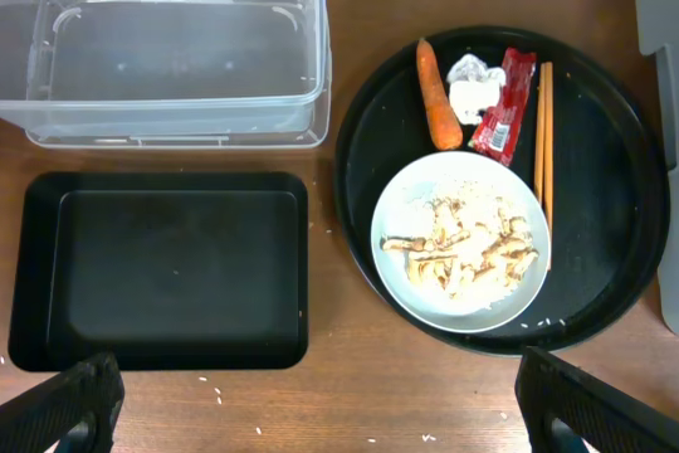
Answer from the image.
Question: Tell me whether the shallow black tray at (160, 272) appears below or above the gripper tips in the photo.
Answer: Above

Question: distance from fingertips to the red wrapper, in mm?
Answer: 443

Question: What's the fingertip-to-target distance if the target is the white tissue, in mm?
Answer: 420

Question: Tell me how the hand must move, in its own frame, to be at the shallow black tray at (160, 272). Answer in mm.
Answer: 168 left, 152 down, 281 forward

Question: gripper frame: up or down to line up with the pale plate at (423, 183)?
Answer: down

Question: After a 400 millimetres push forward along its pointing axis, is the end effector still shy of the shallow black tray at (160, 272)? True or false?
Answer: False

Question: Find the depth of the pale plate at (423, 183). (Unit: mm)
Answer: 435

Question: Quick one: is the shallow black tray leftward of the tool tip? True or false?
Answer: True

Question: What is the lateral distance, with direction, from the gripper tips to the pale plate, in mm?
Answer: 104 right

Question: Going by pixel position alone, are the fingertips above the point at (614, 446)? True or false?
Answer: True

